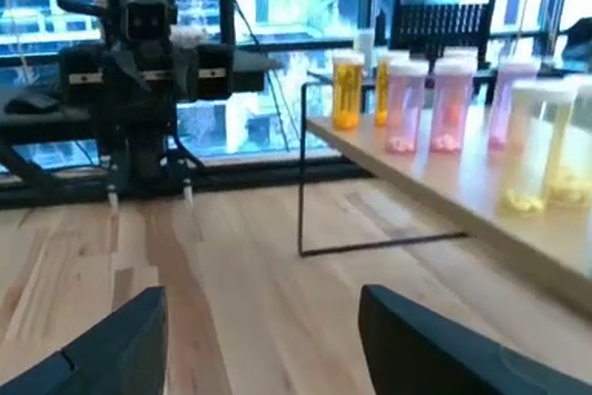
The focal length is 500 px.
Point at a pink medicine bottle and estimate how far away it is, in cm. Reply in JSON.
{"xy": [455, 70], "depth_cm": 32.9}
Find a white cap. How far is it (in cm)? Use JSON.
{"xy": [548, 90], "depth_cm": 22.3}
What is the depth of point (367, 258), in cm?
53.0
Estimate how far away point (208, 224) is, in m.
0.63
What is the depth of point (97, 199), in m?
0.72
